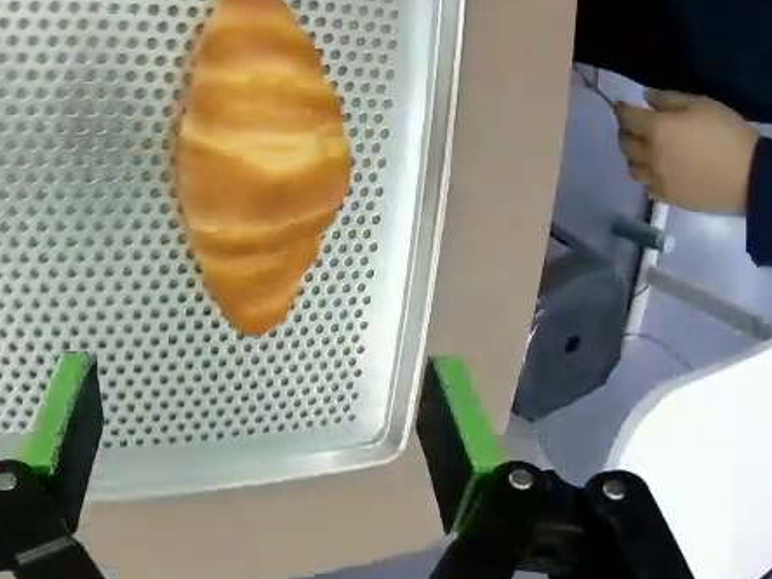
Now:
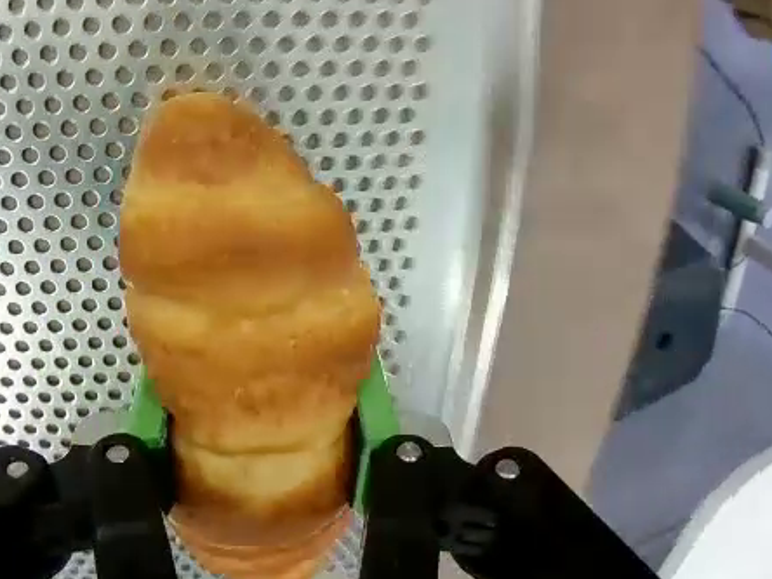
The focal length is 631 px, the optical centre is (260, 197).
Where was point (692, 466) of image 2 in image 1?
hidden
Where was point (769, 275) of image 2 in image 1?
[670, 299]
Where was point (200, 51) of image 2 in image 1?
out of view
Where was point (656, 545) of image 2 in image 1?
hidden
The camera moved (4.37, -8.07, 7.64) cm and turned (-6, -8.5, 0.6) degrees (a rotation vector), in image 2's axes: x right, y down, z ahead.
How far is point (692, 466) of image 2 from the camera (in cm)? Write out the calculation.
Match in image 1: hidden, so can't triangulate
Depth ≈ 165.2 cm
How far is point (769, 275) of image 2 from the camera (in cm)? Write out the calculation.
Match in image 1: (670, 299)
Lens distortion: too large to triangulate
Depth ≈ 140.8 cm
